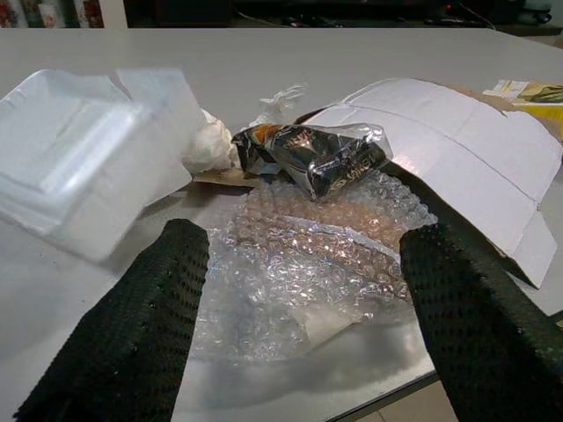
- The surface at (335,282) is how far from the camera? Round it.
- 0.14 meters.
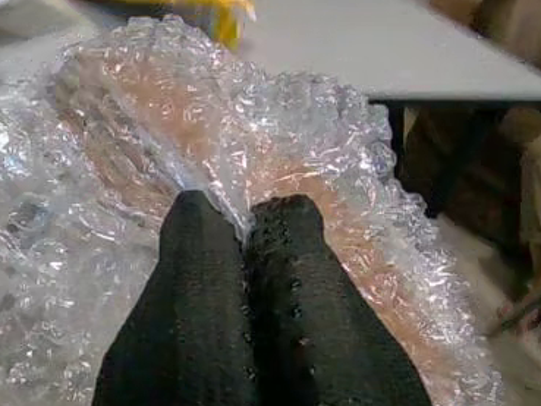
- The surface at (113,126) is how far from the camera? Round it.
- 0.12 meters.
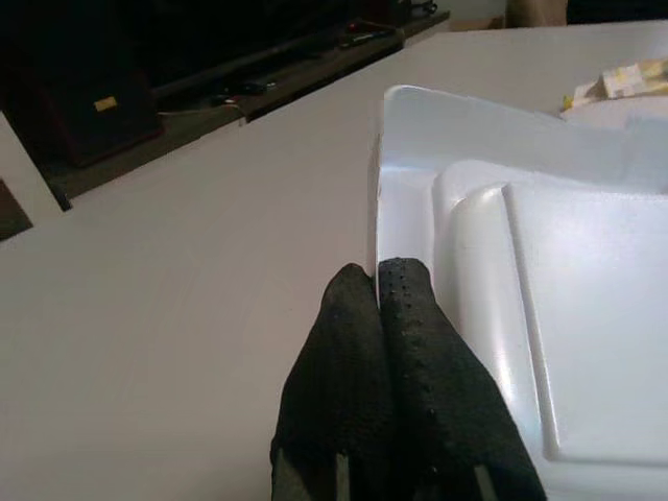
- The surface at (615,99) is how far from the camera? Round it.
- 0.39 meters.
